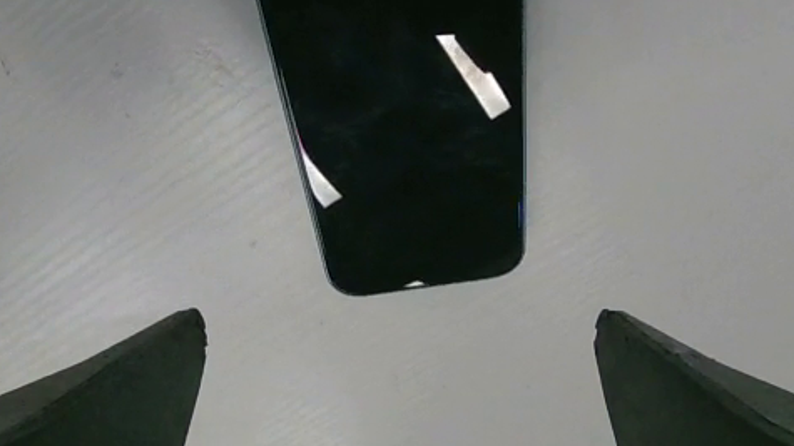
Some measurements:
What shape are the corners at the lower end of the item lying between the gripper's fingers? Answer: Rounded
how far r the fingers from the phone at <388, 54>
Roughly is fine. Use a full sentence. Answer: The phone at <388, 54> is located 8 centimeters from the end effector's fingertips.
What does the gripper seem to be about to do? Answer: It seems to be positioned to pick up the phone lying on the table.
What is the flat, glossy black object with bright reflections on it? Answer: It is a phone, lying on a pale surface.
